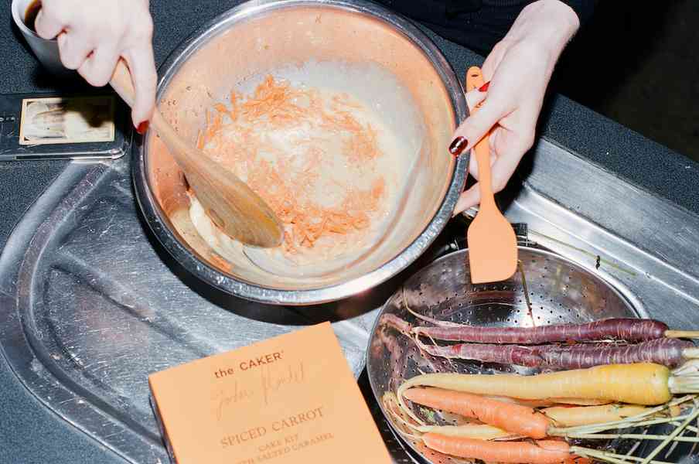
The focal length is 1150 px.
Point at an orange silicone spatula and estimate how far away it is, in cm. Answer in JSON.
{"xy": [488, 216], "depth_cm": 100.3}
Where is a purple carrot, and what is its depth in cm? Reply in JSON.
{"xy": [552, 332], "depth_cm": 99.3}
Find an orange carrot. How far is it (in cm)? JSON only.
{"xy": [484, 410], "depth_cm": 98.6}
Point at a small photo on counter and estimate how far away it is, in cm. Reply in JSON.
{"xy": [66, 120], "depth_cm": 112.3}
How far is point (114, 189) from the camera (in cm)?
110.9
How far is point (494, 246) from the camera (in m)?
1.001
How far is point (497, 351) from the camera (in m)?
1.003
